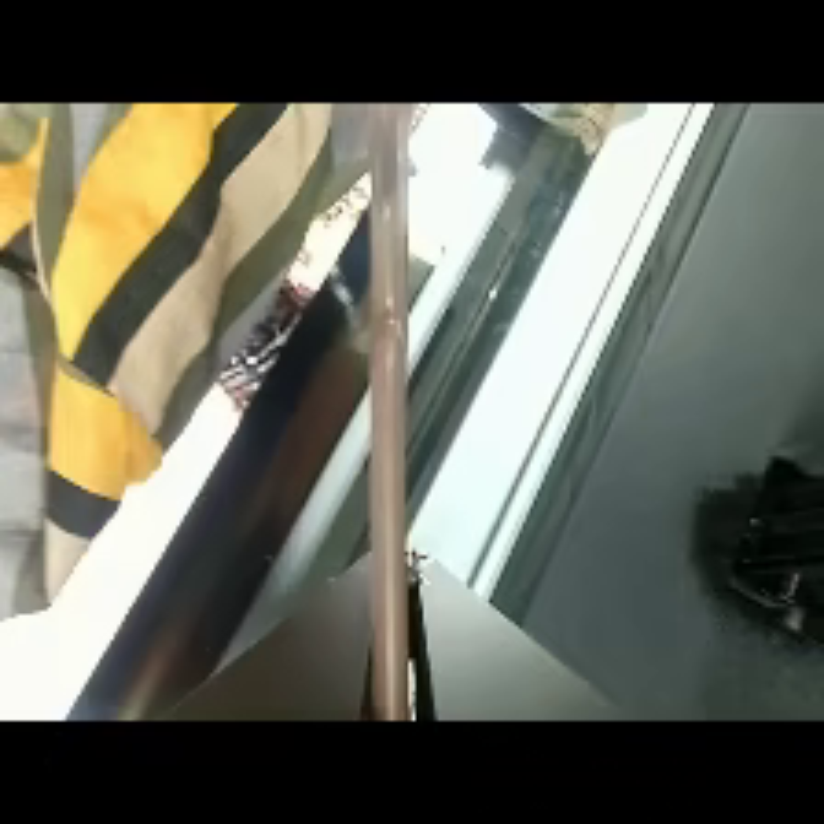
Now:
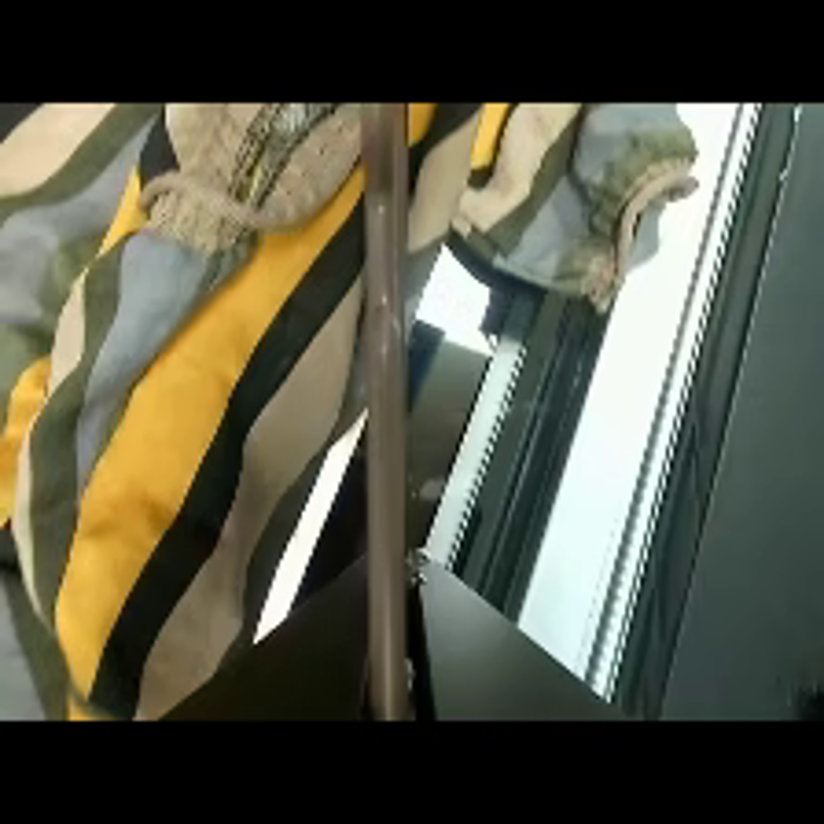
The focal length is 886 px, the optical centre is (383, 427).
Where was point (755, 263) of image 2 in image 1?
[729, 138]
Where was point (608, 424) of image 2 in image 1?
[577, 253]
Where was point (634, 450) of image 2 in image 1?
[596, 279]
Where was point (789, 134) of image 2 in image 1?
out of view
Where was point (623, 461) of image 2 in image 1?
[585, 287]
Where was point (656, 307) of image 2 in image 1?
[636, 160]
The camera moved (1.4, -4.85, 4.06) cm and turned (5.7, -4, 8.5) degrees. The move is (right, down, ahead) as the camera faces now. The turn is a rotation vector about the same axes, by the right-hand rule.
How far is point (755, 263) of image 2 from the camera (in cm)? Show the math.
In image 1: (729, 138)
Lens distortion: small
With the camera's turn undone = (729, 138) rotated by (-5.7, 4, -8.5) degrees = (750, 174)
Disparity in y = 174 - 263 = -89 px
Pixels from centre = 174 - 427 = -253 px
Depth = (focal length · move down - pixels from centre · move ahead) / disparity = (886 · (-4.85) - (-253) · 4.06) / (-89) = (-4297.1 - (-1027.18)) / (-89) = -3269.92 / (-89) = 36.7 cm
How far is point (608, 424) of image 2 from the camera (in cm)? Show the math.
In image 1: (577, 253)
Lens distortion: small
With the camera's turn undone = (577, 253) rotated by (-5.7, 4, -8.5) degrees = (617, 309)
Disparity in y = 309 - 424 = -115 px
Pixels from centre = 309 - 427 = -118 px
Depth = (focal length · move down - pixels from centre · move ahead) / disparity = (886 · (-4.85) - (-118) · 4.06) / (-115) = (-4297.1 - (-479.08)) / (-115) = -3818.02 / (-115) = 33.2 cm
